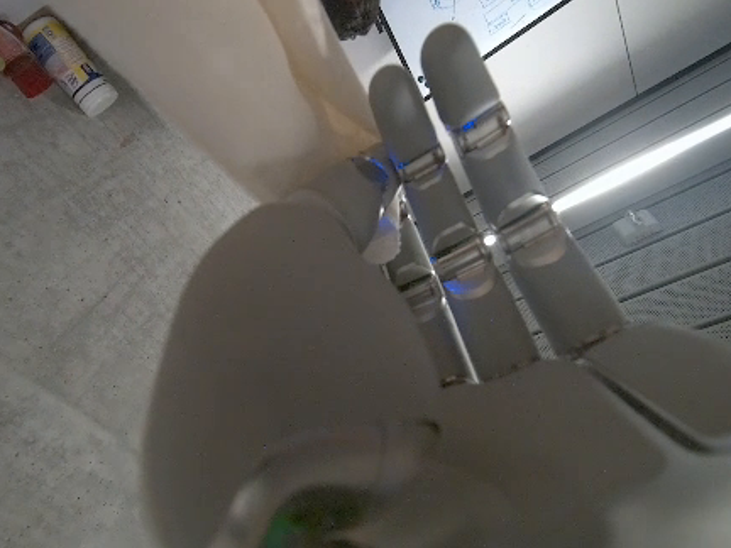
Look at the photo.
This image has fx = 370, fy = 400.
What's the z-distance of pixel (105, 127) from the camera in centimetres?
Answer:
about 111.8 cm
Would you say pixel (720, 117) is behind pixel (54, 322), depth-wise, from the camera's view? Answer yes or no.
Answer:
yes
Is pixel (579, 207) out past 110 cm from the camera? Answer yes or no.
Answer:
yes
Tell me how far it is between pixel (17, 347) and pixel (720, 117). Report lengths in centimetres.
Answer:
about 221.4 cm
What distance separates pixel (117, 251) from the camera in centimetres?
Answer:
about 98.1 cm
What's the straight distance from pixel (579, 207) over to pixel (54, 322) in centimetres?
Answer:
about 181.1 cm
